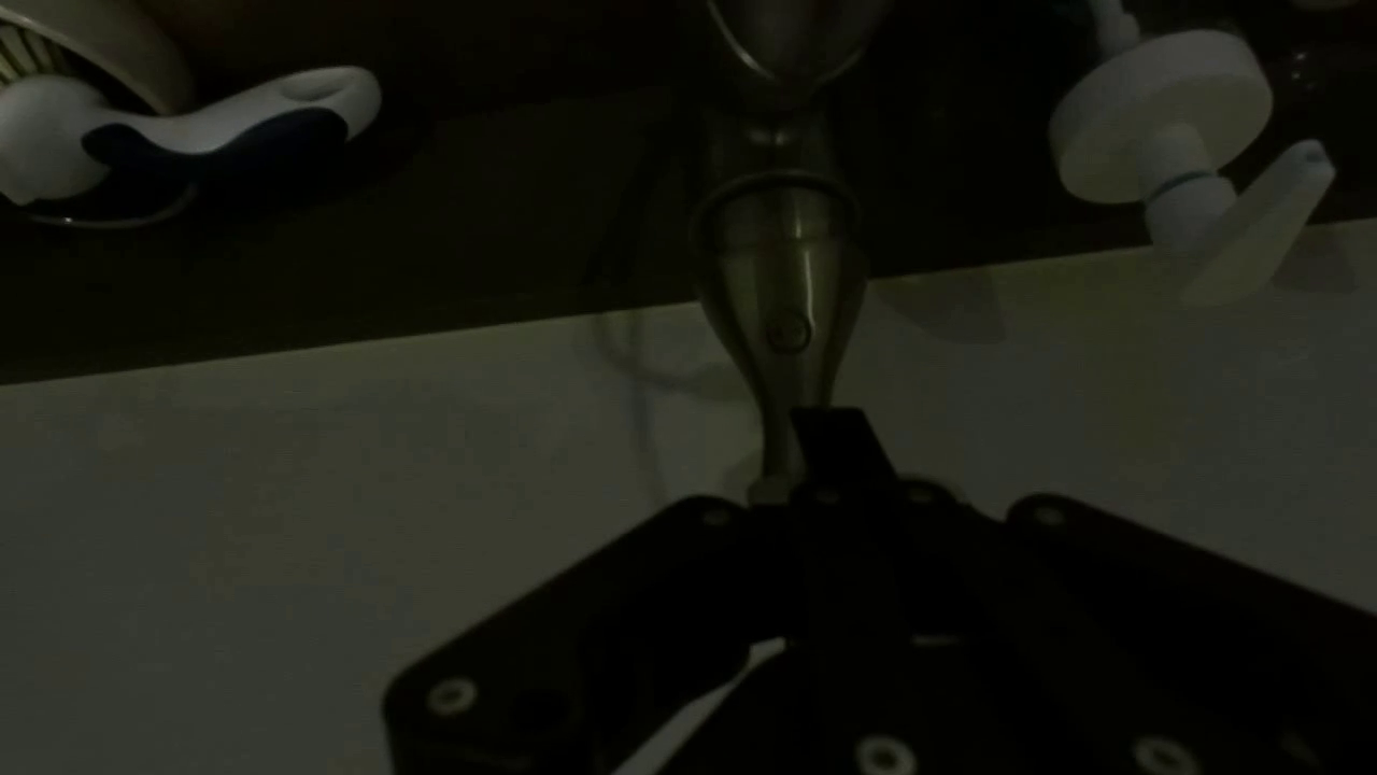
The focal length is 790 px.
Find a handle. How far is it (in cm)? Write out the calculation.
Location: (284, 122)
Endpoints: (227, 98), (241, 171)
Apparent span = √((241 − 227)² + (171 − 98)²) = 74 px
True span ≈ 2.8 cm
Distance from the camera = focal length × true span / apparent span = 790 × 2.8 / 74 = 29.9 cm
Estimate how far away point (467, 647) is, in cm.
9.3
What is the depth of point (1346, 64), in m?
0.325
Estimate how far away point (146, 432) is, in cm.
37.7
